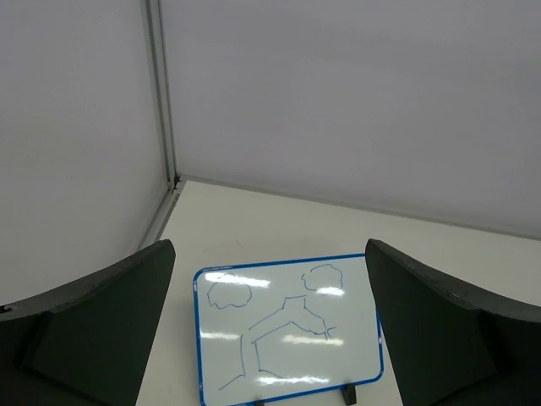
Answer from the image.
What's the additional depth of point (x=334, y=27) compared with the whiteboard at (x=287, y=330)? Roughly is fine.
~9 centimeters.
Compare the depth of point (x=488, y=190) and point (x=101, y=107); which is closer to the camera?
Point (x=101, y=107).
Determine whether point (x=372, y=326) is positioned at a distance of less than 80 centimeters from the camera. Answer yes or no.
Yes.
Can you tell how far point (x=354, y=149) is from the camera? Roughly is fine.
~77 centimeters.
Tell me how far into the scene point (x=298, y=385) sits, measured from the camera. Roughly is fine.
~51 centimeters.
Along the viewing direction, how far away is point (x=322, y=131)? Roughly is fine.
~76 centimeters.
